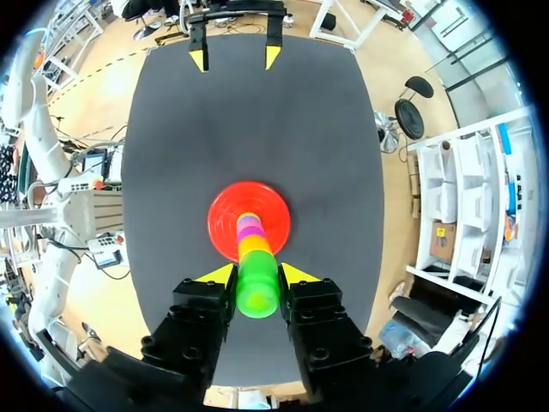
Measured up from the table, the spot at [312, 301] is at 12 inches.
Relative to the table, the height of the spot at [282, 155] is 0 inches.
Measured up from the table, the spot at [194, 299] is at 12 inches.
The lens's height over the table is 15 inches.
